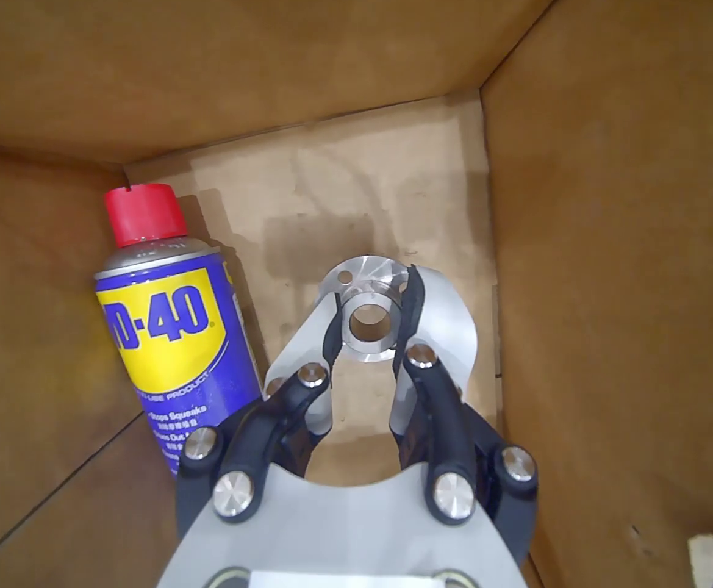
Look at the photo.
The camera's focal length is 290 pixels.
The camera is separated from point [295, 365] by 9.2 cm.
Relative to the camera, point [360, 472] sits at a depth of 22.4 cm.
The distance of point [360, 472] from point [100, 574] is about 16.2 cm.
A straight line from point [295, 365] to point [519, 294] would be 12.4 cm long.
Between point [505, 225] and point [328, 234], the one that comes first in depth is point [505, 225].
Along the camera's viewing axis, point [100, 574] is 11.9 cm out.
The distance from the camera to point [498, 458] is 6.6 cm.
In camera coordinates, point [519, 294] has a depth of 15.3 cm.
